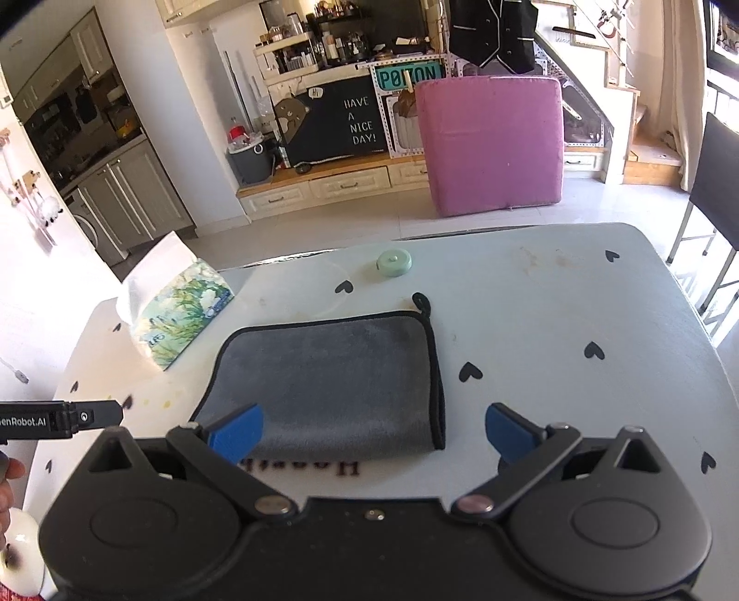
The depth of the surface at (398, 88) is 147.9cm.
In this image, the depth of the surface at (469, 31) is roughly 115.9cm.
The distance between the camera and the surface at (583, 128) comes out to 154.6cm.
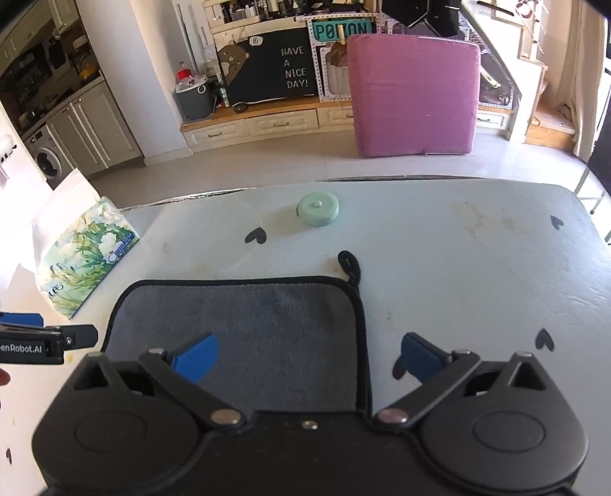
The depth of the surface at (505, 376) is 6.4cm.
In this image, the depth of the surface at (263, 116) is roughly 165.5cm.
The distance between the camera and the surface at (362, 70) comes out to 117.6cm.
